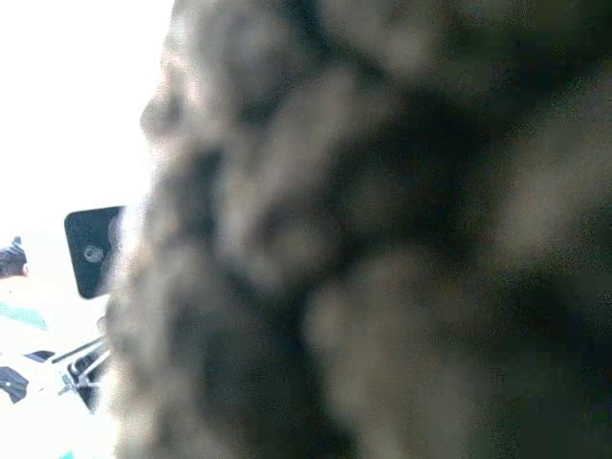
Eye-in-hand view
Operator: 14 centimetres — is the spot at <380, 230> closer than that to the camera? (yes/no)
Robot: Yes.
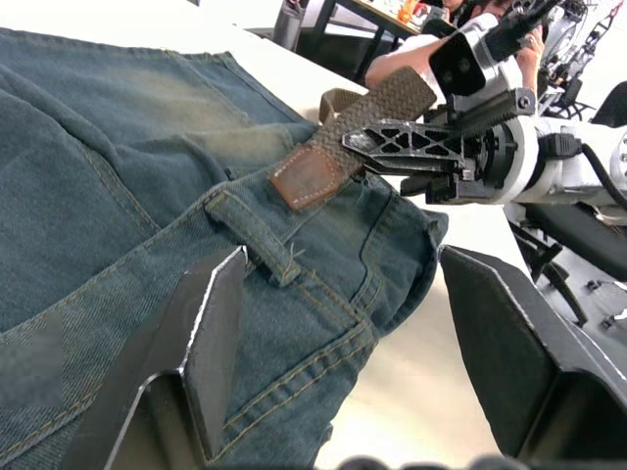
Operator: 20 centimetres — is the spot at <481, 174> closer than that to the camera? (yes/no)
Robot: No.
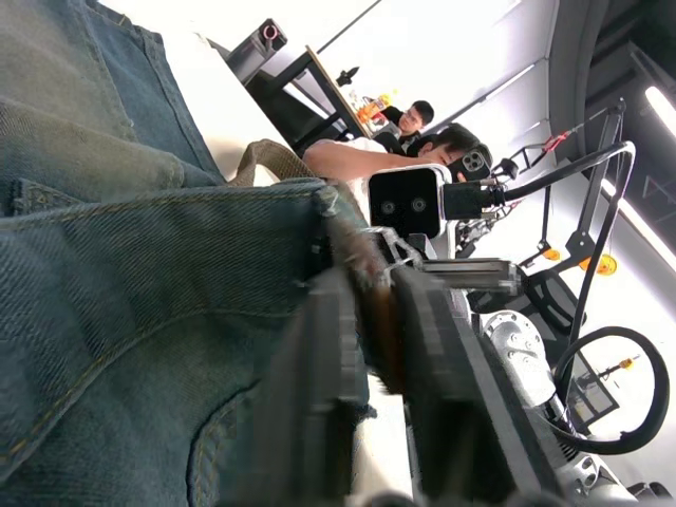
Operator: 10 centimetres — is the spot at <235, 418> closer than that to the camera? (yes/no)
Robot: No.
